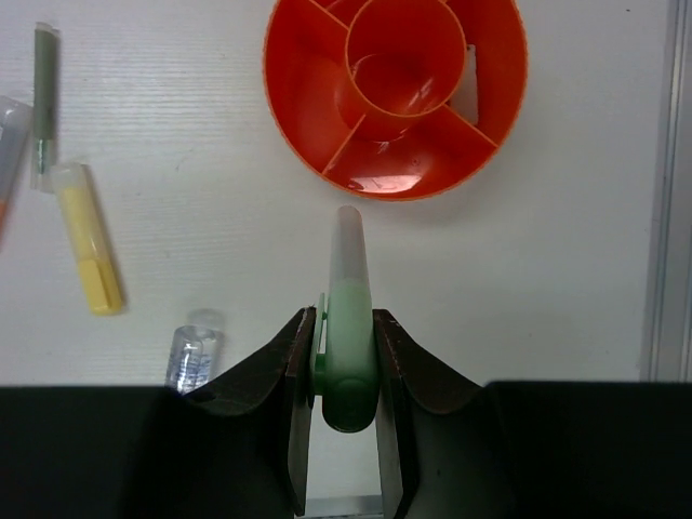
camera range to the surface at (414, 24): 0.234 m
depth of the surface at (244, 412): 0.055 m
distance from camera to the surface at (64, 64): 0.309 m
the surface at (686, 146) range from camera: 0.349 m
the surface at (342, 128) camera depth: 0.306 m
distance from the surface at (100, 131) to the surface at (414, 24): 0.240 m
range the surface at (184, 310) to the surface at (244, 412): 0.308 m
